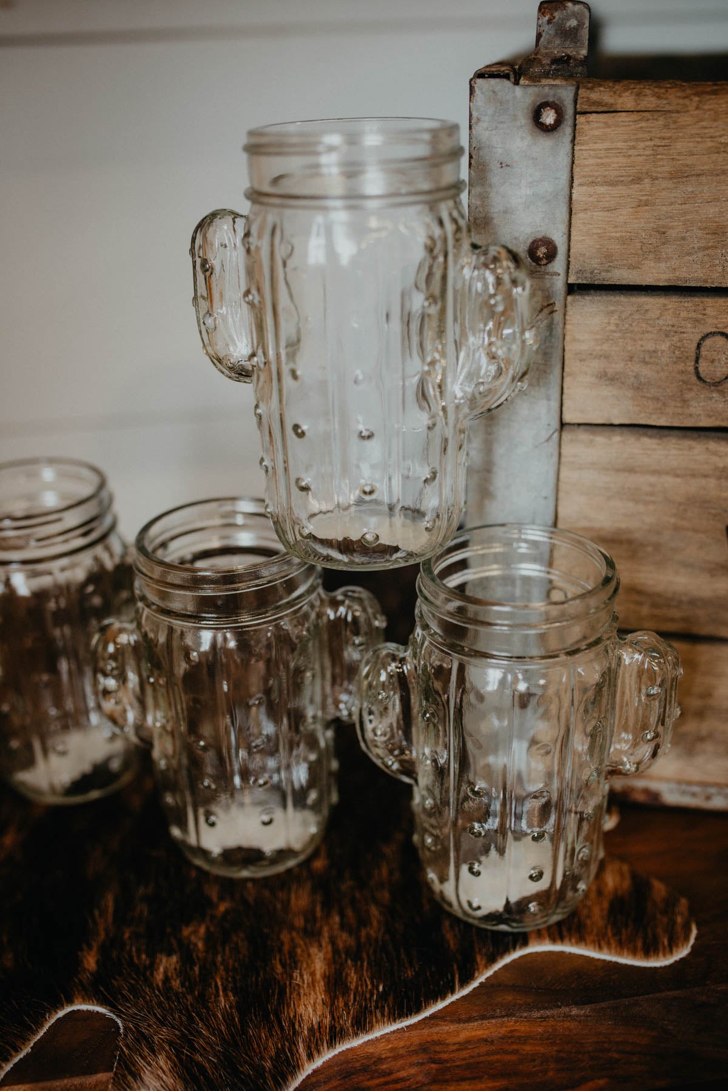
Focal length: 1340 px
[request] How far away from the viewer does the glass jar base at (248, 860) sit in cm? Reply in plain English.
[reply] Approximately 51.2 cm.
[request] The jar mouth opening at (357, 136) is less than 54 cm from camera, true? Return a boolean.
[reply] true
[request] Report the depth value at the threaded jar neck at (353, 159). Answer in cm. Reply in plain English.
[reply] Roughly 40.6 cm.
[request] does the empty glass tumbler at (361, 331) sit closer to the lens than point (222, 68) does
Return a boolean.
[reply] true
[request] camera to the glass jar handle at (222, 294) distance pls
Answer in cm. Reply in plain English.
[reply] 45.8 cm or so.
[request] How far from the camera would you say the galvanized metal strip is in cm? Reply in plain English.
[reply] 46.2 cm from the camera.
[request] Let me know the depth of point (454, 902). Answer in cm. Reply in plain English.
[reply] I'd say 48.6 cm.
